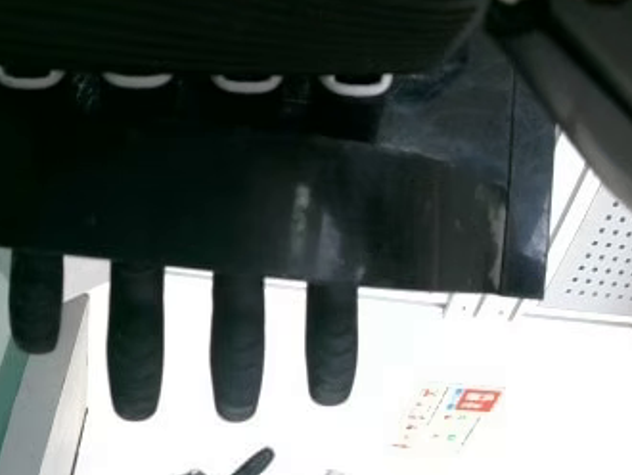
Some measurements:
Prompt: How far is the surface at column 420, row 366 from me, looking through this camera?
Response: Approximately 116.7 cm.

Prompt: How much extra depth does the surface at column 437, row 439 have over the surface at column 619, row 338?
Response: Roughly 20.8 cm farther from the camera.

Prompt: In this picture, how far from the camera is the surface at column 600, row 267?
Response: The depth is 97.4 cm.

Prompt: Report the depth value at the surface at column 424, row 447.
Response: I'd estimate 130.1 cm.

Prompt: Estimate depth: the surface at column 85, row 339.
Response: 99.2 cm from the camera.

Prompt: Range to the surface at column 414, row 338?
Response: Somewhere near 112.8 cm.

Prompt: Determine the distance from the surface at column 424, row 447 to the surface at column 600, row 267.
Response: Approximately 50.5 cm.

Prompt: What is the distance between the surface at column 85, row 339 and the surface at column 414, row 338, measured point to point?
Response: Around 49.1 cm, point to point.

